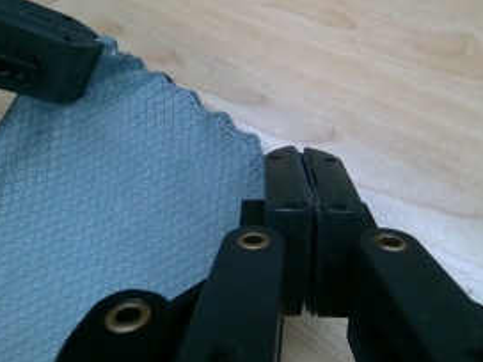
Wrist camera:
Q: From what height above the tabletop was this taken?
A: approximately 13.0 centimetres
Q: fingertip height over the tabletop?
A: approximately 2.7 centimetres
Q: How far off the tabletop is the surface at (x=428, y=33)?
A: approximately 0.0 centimetres
